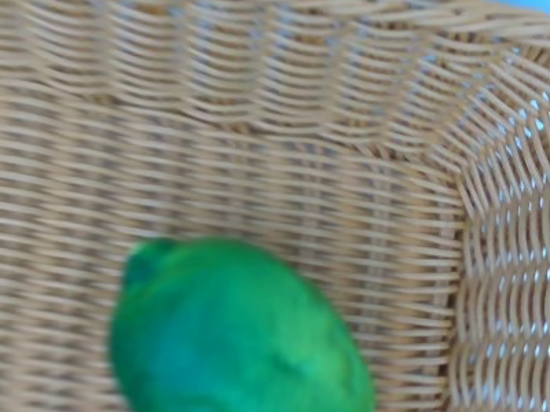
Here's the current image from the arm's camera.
Query: For this image, is the camera closer to the spot at (475, 7) or not, when compared with the spot at (321, 220)?
a) No b) Yes
Result: b
Query: For this image, is the camera closer to the spot at (184, 385) or not, when compared with the spot at (150, 166)?
a) Yes b) No
Result: a
Query: For this image, is the camera closer to the spot at (77, 368) or not, when compared with the spot at (275, 407)?
a) No b) Yes
Result: a
Query: Say the depth of the spot at (110, 80).
a) 311 millimetres b) 603 millimetres
Result: a
